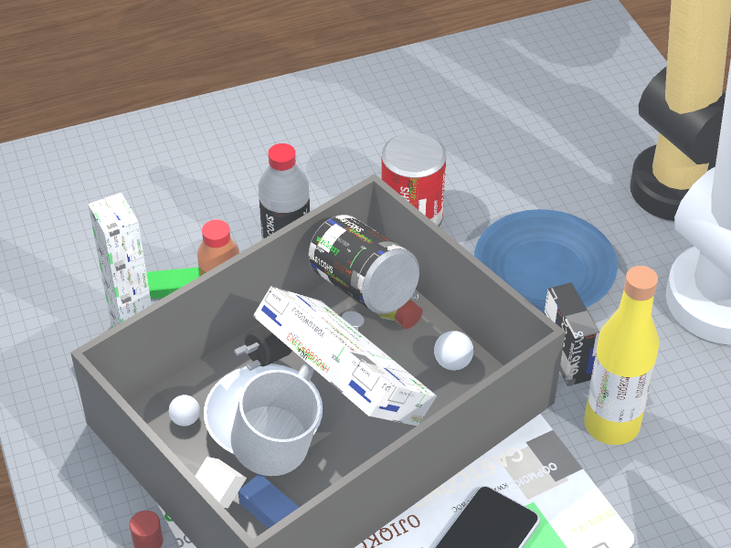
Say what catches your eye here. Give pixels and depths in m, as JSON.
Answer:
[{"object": "box", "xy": [576, 334], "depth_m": 1.584}, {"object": "bottle", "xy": [624, 363], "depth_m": 1.490}]

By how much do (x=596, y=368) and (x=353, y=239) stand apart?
0.944 ft

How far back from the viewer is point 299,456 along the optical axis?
1.51 m

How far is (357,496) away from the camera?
144.2cm

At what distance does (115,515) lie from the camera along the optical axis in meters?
1.53

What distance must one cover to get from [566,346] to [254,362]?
0.33m

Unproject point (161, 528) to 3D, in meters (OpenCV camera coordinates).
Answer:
(-0.206, 0.256, 1.521)

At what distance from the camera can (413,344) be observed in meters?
1.68

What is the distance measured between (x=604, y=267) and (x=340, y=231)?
329mm

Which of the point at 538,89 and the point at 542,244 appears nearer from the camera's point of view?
the point at 542,244

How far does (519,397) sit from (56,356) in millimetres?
514

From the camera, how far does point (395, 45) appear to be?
11.304ft

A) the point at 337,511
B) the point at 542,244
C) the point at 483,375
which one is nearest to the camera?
the point at 337,511

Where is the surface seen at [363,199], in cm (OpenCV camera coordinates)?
(-0.3, -8.3, 168.9)

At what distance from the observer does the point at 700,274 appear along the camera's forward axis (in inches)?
65.98

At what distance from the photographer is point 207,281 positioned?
5.205 ft

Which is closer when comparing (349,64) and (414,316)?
(414,316)

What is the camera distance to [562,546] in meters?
1.50
